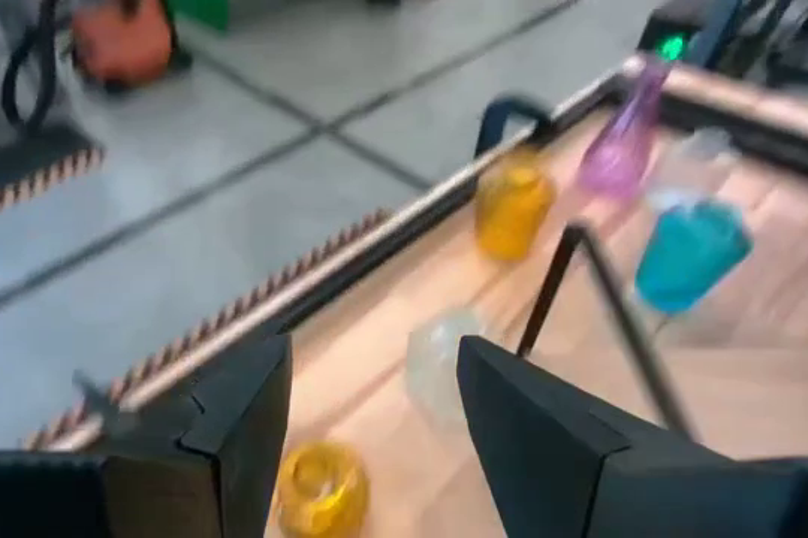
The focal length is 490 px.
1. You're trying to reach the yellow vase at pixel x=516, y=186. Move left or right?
right
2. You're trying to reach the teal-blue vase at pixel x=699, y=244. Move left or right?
right
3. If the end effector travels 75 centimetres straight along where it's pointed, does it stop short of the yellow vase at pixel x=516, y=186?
no
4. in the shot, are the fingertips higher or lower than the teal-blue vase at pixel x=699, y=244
lower
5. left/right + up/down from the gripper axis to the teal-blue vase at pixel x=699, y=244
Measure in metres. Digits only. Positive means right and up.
[0.289, -0.058]
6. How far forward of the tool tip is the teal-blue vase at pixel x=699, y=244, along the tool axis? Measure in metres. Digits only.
0.288
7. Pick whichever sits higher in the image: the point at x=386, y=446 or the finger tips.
the finger tips
